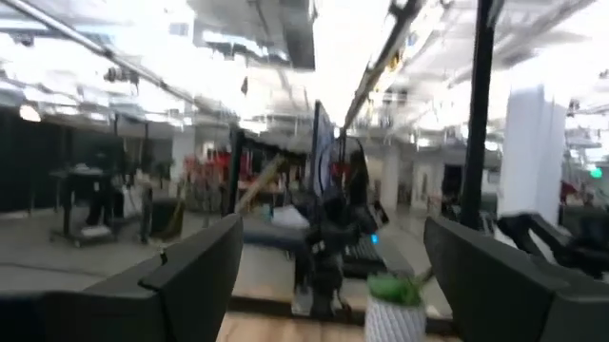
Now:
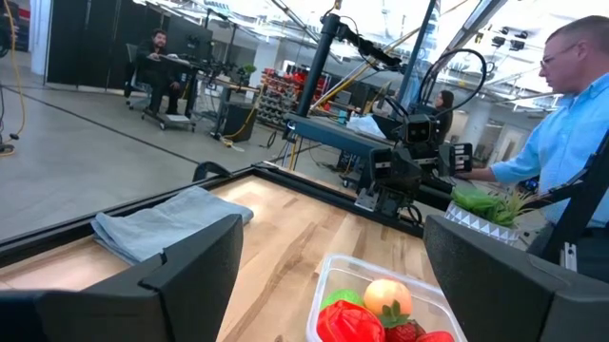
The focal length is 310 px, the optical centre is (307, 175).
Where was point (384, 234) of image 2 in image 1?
[323, 336]
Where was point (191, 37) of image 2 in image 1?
[100, 147]
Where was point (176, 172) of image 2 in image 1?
hidden
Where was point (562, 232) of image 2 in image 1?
hidden
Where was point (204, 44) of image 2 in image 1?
[115, 151]
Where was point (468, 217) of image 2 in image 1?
[383, 307]
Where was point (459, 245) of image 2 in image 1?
on the gripper
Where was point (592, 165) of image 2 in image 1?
hidden
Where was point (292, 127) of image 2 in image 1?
hidden
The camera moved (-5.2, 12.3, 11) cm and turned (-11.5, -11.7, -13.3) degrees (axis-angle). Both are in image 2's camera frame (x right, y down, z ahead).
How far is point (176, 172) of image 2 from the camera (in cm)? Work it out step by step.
Same point in image 1: hidden, so can't triangulate
Estimated depth ~ 280.6 cm
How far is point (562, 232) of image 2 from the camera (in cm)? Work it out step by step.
Same point in image 1: hidden, so can't triangulate
Estimated depth ~ 70.0 cm
